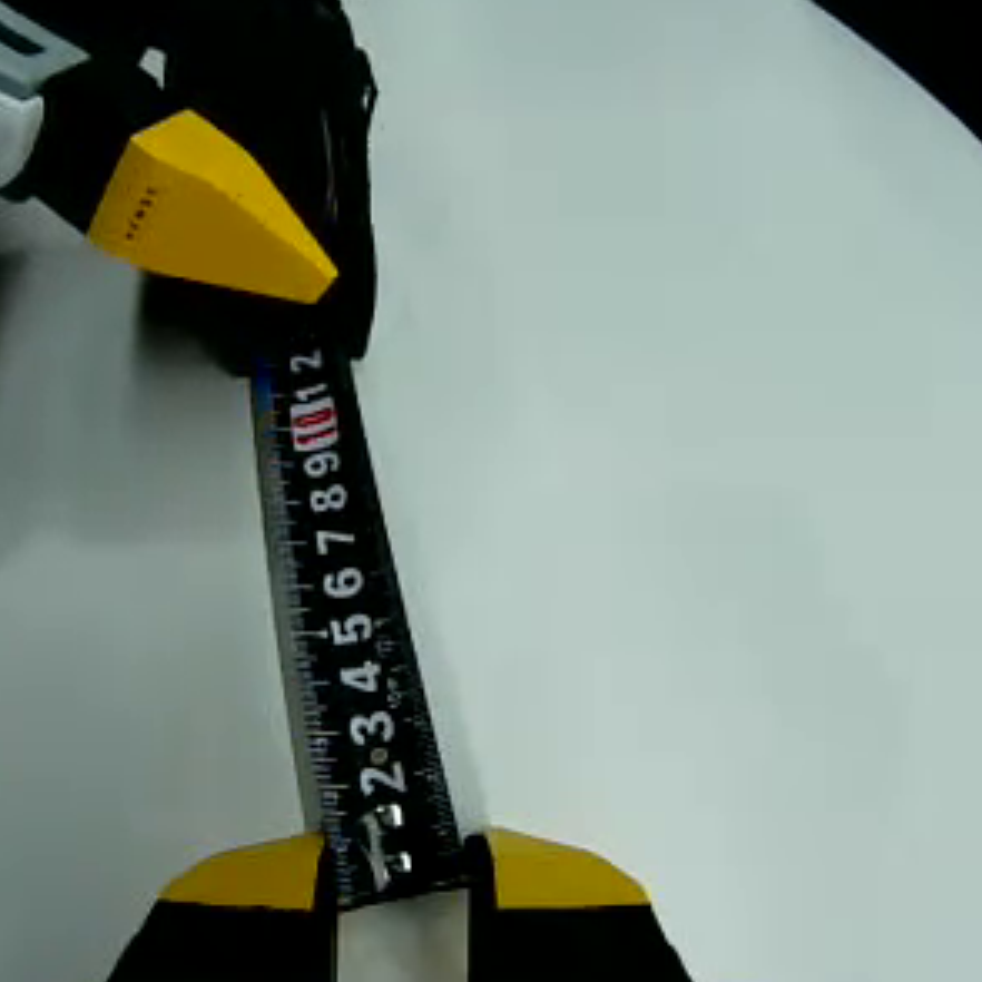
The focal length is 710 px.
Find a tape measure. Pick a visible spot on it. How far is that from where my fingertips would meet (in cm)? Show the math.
Where the fingertips would meet: pixel (425, 806), depth ≈ 12.5 cm
Tape measure: pixel (355, 696), depth ≈ 11.7 cm
Forward = object depth - fingertip depth = 11.7 - 12.5 = -0.8 cm
Right of the fingertips ≈ -1.2 cm
Down from the fingertips ≈ -2.5 cm
Distance = sqrt(forward^2 + right^2 + down^2) = sqrt((-0.8)^2 + (-1.2)^2 + (-2.5)^2) = 2.9 cm
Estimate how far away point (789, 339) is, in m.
0.192
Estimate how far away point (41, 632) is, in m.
0.151
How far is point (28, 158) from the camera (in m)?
0.118
